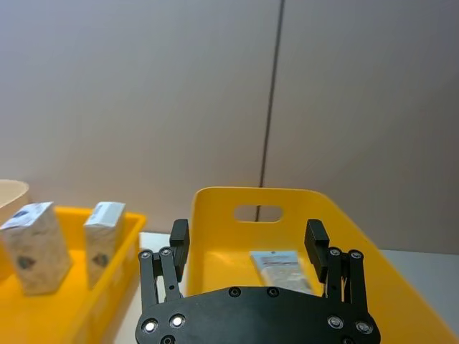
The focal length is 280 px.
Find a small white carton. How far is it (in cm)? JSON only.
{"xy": [32, 238], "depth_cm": 32.1}
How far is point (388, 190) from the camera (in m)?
0.47
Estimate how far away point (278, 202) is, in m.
0.44
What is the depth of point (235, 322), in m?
0.11
